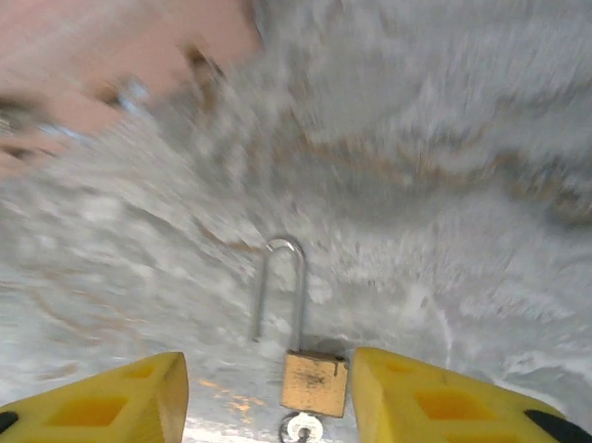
Camera view: the small brass padlock at x=314, y=383 left or right of the gripper? Answer: Right
In the gripper frame, how far must I translate up or down so I'm aligned with the small brass padlock at x=314, y=383? Answer: 7.4 cm down
Report the distance the small brass padlock at x=314, y=383 lies ahead of the fingertips along the gripper's heading. Answer: 6.4 cm
